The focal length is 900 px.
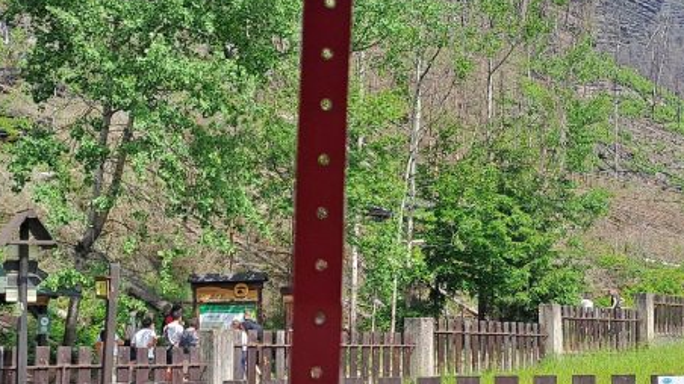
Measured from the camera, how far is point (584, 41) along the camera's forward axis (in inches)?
897

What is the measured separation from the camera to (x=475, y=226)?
22.7 meters

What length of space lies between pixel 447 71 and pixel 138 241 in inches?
420

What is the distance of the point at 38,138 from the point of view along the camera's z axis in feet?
57.9

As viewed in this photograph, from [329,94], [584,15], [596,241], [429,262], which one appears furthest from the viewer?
[596,241]

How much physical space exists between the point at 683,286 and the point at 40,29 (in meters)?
23.2

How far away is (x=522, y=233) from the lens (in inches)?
915

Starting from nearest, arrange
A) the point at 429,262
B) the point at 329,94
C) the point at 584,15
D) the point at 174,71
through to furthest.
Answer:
1. the point at 329,94
2. the point at 174,71
3. the point at 584,15
4. the point at 429,262

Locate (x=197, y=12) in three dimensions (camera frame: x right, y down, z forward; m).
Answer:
(-2.36, -2.99, 16.13)

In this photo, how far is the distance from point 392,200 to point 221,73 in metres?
5.32

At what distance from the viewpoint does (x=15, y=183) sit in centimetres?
1759

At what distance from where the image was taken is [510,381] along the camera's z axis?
6.45m

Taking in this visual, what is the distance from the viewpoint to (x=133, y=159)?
644 inches

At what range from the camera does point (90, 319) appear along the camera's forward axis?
2661cm

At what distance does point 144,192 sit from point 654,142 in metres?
39.8

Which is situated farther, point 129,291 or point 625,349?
point 129,291

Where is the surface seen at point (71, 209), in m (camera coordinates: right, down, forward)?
(-4.64, 0.34, 16.81)

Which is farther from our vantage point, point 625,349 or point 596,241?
point 596,241

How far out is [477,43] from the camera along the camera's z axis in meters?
22.7

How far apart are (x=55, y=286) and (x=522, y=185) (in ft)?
42.1

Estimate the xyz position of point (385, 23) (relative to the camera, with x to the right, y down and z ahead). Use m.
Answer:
(0.83, -3.09, 17.05)

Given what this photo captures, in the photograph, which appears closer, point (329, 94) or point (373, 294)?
point (329, 94)

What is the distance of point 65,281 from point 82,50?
13.6 ft
